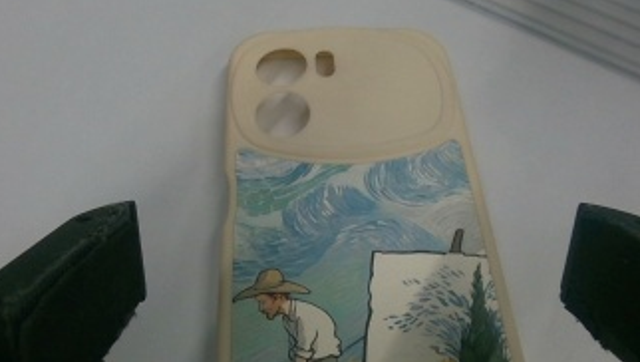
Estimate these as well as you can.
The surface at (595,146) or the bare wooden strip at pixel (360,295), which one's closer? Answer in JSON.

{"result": null}

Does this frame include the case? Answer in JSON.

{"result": true}

